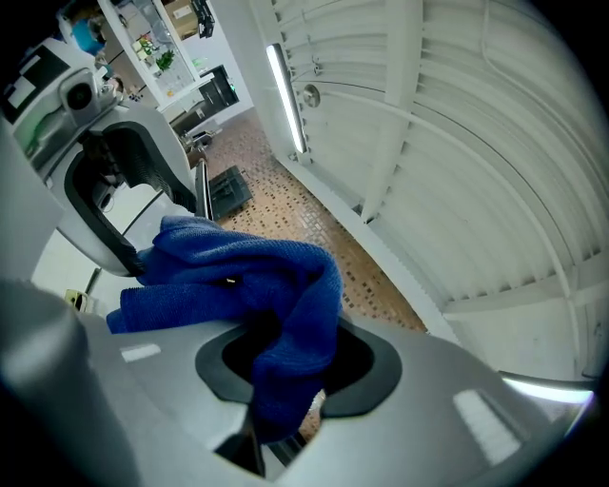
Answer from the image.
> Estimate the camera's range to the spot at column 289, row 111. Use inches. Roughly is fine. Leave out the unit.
47
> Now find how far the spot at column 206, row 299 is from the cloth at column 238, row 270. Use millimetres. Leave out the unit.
31
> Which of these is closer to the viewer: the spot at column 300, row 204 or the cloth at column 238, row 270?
cloth at column 238, row 270
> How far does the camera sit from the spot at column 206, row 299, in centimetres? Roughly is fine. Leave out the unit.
9
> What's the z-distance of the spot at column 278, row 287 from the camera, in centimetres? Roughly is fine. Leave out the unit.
9
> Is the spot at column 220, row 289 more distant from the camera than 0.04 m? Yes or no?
yes
